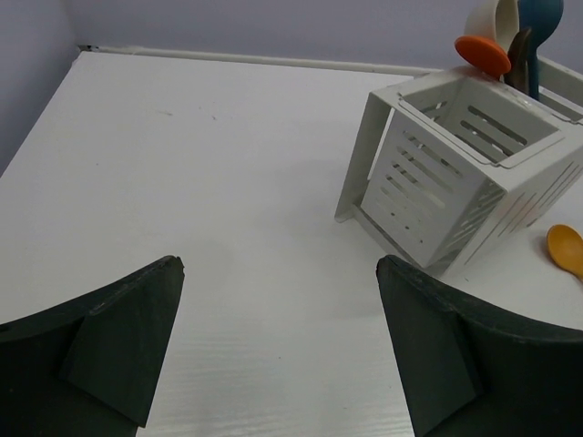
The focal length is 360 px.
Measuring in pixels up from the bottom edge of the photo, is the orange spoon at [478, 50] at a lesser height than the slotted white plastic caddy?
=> No
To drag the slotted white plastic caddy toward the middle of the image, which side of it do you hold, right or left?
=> Left
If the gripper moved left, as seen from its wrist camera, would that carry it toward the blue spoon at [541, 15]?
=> No
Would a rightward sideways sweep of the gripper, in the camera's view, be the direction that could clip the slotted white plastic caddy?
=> Yes
